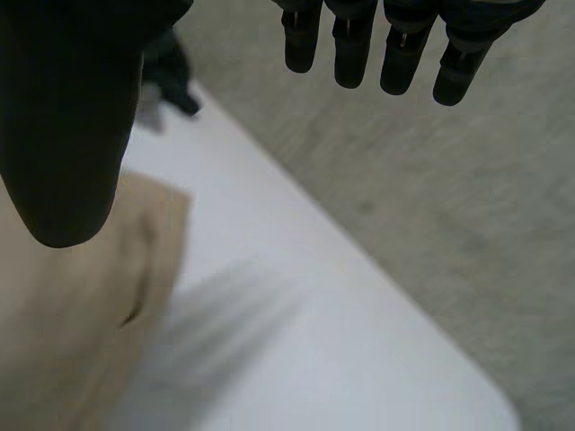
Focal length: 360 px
**how far is it the surface at (x=415, y=215) to the surface at (x=394, y=339)
(Unit: centimeters)**
24 centimeters.

**Camera distance of the surface at (x=394, y=339), in centimeters?**
53 centimeters.

**The surface at (x=465, y=298) is how far from the camera, in centimeters?**
64 centimeters.

**How far back from the lens is the surface at (x=167, y=354), in centimeters?**
29 centimeters.

**Let me know whether the surface at (x=375, y=361) is farther from the camera than 90 centimeters. Write 1 for yes and 0 for no.**
0

**From this vantage point, how far off is the surface at (x=254, y=181), in centimeters?**
63 centimeters.

**Tell me the distance from the viewpoint to the surface at (x=557, y=381). (Unit: centimeters)**
60 centimeters.

**Depth to the surface at (x=415, y=215), please. (Unit: centimeters)**
66 centimeters.

